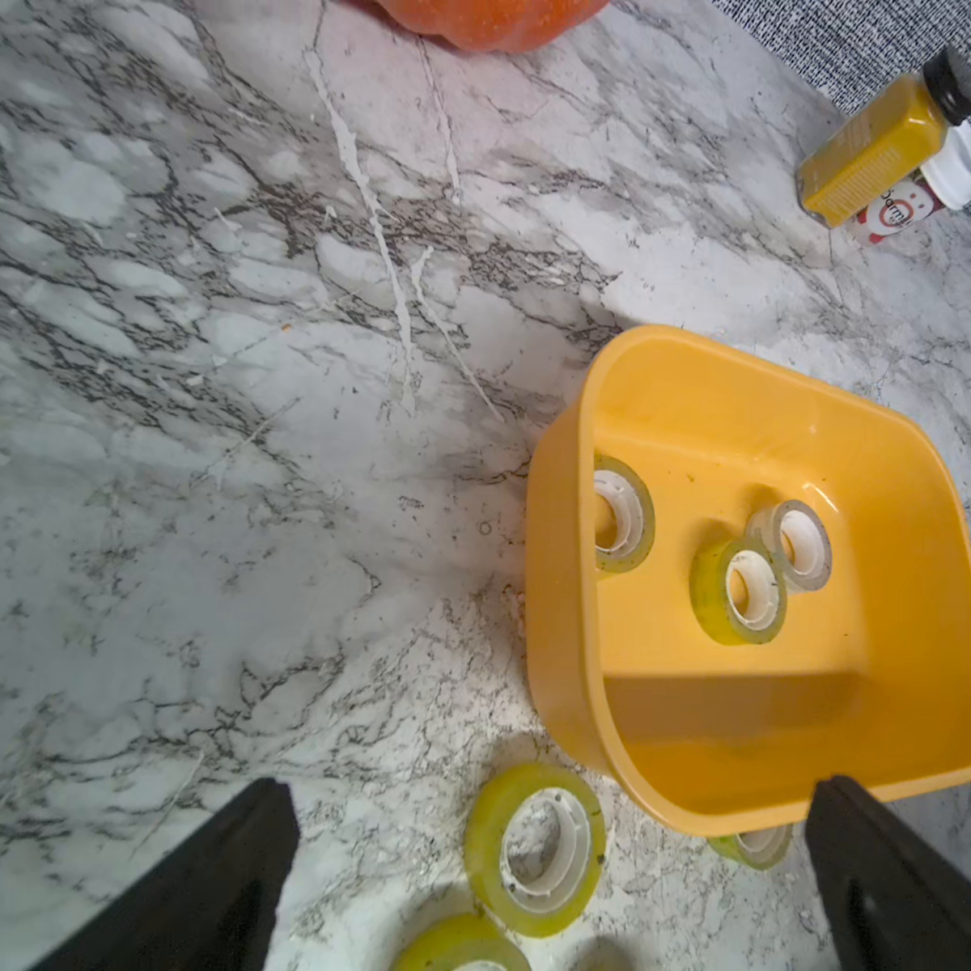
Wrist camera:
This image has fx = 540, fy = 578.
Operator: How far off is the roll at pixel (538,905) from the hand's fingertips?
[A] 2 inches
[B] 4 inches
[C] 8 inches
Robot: [B]
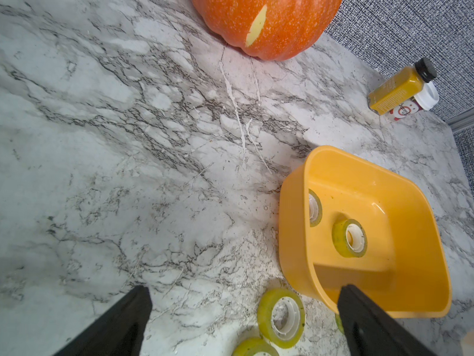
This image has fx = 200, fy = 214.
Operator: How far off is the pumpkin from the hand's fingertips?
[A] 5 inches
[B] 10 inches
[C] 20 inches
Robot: [B]
